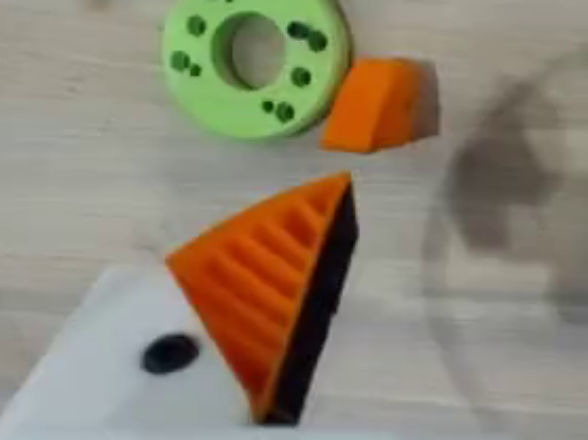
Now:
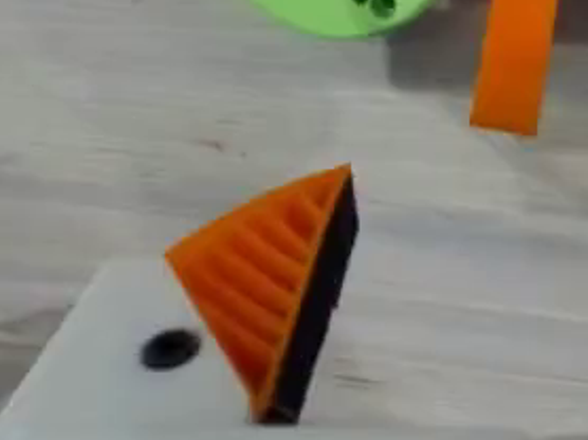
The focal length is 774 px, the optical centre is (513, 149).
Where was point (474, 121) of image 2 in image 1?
[325, 145]
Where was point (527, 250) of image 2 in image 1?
[409, 334]
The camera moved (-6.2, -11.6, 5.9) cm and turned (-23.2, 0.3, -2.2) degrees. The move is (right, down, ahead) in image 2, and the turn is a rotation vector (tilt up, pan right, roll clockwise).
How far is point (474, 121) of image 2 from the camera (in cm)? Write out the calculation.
In image 1: (325, 145)
Lens distortion: small
Without the rotation = (325, 145) rotated by (23.2, -0.3, 2.2) degrees = (310, -196)
Parallax in y = -196 - 121 = -317 px
Pixels from centre = -196 - 149 = -345 px
Depth = (focal length * move down - pixels from centre * move ahead) / parallax = (774 * (-11.6) - (-345) * 5.9) / (-317) = (-8978.4 - (-2035.5)) / (-317) = -6942.9 / (-317) = 21.9 cm
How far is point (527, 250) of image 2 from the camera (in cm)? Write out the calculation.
In image 1: (409, 334)
Lens distortion: small
Without the rotation = (409, 334) rotated by (23.2, -0.3, 2.2) degrees = (405, 12)
Parallax in y = 12 - 250 = -238 px
Pixels from centre = 12 - 149 = -137 px
Depth = (focal length * move down - pixels from centre * move ahead) / parallax = (774 * (-11.6) - (-137) * 5.9) / (-238) = (-8978.4 - (-808.3)) / (-238) = -8170.1 / (-238) = 34.3 cm
